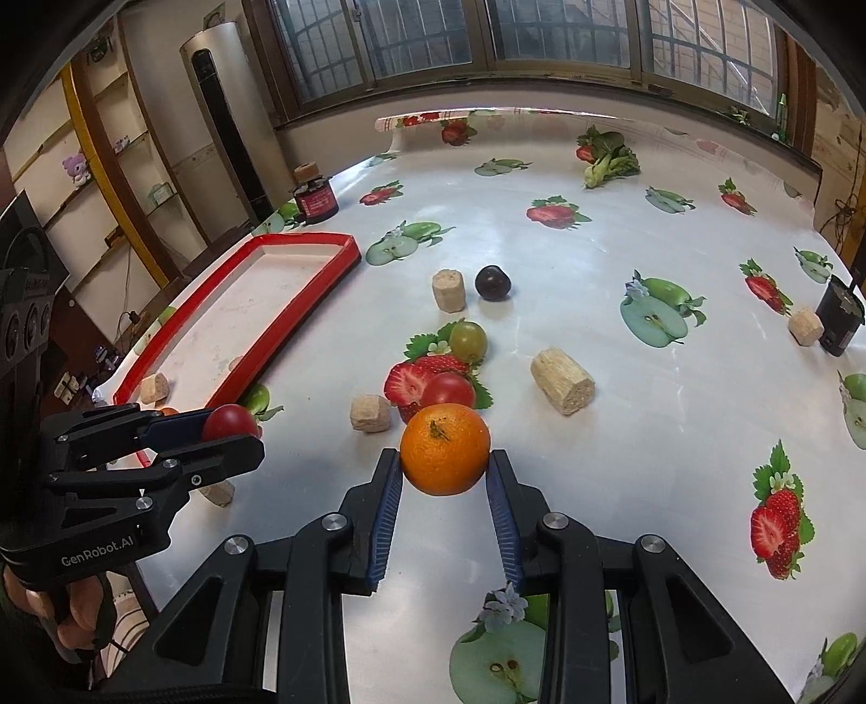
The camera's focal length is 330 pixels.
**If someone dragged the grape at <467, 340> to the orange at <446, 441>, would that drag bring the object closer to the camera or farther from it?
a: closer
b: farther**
a

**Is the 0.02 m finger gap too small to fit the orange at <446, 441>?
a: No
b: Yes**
b

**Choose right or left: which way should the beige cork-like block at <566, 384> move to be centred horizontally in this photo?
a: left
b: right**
a

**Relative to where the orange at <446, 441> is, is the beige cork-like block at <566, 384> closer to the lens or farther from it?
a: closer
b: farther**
b

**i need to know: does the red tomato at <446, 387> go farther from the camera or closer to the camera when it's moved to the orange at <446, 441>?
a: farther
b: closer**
b

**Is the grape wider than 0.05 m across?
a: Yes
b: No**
b

